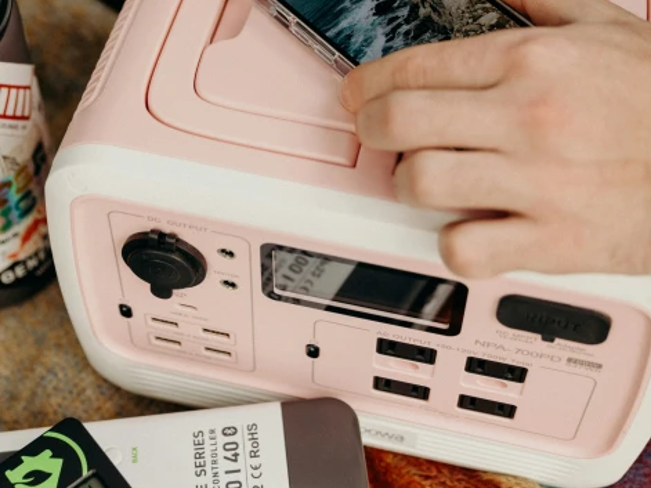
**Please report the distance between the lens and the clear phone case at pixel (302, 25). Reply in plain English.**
The range from the camera to the clear phone case at pixel (302, 25) is 67.3 centimetres.

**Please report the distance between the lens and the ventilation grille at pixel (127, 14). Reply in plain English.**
The range from the camera to the ventilation grille at pixel (127, 14) is 69.9 centimetres.

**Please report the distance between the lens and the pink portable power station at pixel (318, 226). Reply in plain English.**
The range from the camera to the pink portable power station at pixel (318, 226) is 63.4 centimetres.

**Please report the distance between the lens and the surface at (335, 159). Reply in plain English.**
The range from the camera to the surface at (335, 159) is 64.5 centimetres.

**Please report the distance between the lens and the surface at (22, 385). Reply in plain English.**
The range from the camera to the surface at (22, 385) is 78.3 centimetres.

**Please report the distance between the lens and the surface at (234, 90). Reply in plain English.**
The range from the camera to the surface at (234, 90) is 66.2 centimetres.

